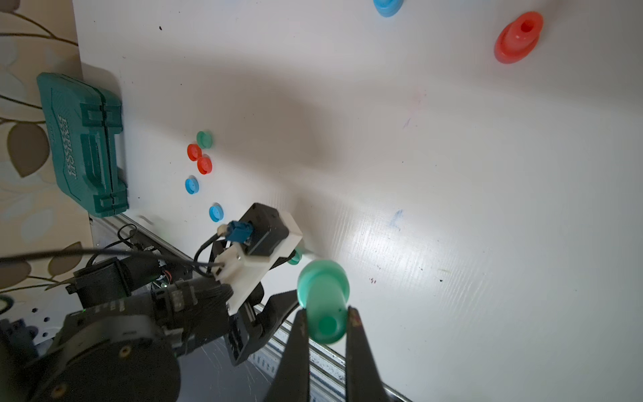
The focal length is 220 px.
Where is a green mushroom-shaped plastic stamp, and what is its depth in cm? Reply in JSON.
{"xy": [329, 323], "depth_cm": 9.5}
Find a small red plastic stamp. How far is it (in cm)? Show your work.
Location: (516, 41)
Opposite edges: (507, 25), (532, 50)
Apparent size = √((532 - 507)² + (50 - 25)²) = 35 px
True size ≈ 2.8 cm
Depth = focal length × true size / apparent size = 220 × 2.8 / 35 = 17.6 cm
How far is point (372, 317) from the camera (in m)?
0.30
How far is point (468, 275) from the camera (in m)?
0.24
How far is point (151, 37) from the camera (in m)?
0.35
